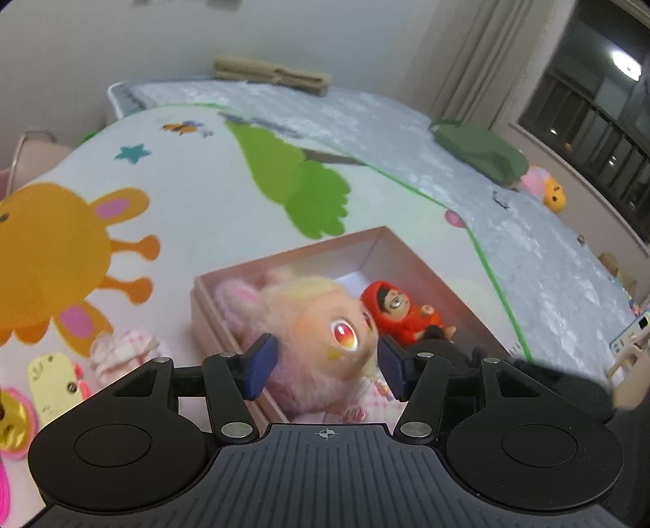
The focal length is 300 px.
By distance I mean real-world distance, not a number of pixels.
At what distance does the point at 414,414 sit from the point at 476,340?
0.20m

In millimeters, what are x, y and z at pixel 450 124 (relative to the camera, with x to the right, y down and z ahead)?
(515, -595, 1078)

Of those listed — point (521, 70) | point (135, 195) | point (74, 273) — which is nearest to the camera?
point (74, 273)

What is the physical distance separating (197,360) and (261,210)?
19.3cm

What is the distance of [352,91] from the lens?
119.2 centimetres

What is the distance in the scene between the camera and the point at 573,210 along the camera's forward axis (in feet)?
5.12

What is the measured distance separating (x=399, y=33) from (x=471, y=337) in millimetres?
1588

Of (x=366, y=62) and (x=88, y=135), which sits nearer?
(x=88, y=135)

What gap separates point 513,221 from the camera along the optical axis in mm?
712

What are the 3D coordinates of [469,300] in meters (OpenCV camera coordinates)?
(0.183, 0.042, 0.358)

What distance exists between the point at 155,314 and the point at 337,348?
159 mm

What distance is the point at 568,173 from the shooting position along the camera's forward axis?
4.999ft

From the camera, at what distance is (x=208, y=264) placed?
0.882ft

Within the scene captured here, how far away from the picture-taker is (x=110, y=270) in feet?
0.71

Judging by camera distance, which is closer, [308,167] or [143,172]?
[143,172]

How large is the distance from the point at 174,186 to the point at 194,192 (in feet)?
0.08

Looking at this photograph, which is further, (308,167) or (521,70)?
(521,70)

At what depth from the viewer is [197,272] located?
0.845 feet

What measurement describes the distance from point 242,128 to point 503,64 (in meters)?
2.11

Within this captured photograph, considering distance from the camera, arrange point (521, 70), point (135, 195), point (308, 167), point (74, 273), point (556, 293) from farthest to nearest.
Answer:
point (521, 70), point (556, 293), point (308, 167), point (135, 195), point (74, 273)

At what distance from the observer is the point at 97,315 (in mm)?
189

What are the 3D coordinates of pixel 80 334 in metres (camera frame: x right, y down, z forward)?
(-0.188, 0.051, 0.172)

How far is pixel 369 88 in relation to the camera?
4.483ft
